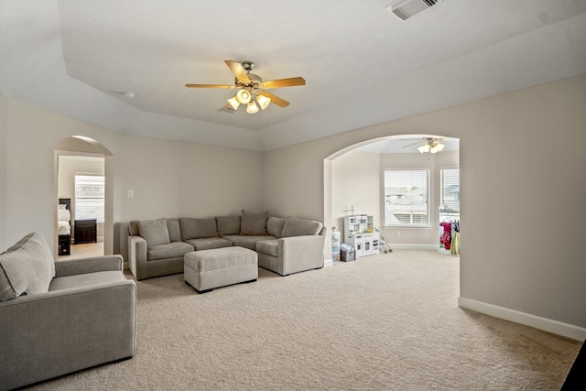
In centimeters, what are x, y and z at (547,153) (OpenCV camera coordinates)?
(254, -42, 289)

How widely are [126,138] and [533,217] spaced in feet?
20.4

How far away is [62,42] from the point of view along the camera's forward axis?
2.80 meters

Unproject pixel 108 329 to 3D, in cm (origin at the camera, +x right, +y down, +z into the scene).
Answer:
(-148, 107, 232)

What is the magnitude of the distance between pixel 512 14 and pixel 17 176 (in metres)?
5.50

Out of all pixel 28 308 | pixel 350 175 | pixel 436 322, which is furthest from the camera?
pixel 350 175

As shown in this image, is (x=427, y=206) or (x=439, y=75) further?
(x=427, y=206)

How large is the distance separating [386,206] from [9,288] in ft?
23.1

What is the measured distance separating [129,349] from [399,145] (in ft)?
22.0

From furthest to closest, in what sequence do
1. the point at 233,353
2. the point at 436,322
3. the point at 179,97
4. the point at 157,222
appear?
the point at 157,222 > the point at 179,97 > the point at 436,322 > the point at 233,353

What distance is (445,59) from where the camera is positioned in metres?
3.11

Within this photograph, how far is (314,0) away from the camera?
7.15ft

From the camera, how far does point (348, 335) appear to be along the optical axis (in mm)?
2814

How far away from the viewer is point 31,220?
3.77 metres

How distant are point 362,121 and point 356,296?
8.81 feet

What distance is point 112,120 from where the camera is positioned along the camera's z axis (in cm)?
485

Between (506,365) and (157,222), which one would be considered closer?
(506,365)

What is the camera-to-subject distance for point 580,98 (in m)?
2.69

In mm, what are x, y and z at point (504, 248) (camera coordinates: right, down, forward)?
(2341, 589, 3205)

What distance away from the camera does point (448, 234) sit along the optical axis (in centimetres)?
652

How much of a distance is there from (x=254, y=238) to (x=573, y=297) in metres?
4.68

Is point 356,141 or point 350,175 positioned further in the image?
point 350,175

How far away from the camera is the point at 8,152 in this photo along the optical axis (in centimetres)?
349
